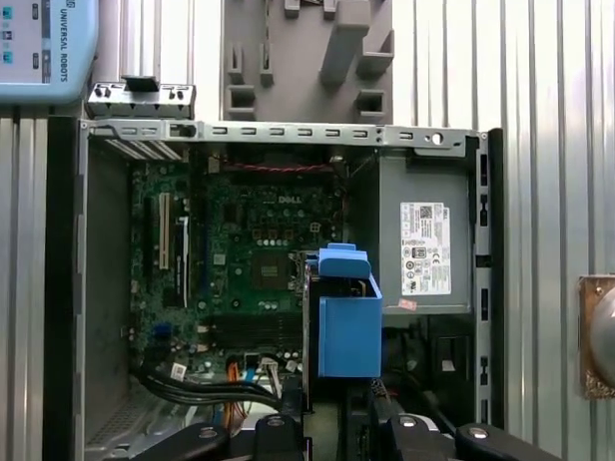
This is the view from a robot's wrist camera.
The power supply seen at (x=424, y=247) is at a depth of 330 mm.
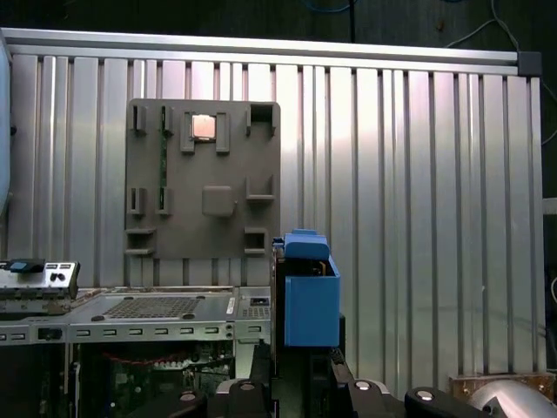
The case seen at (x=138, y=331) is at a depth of 298 mm.
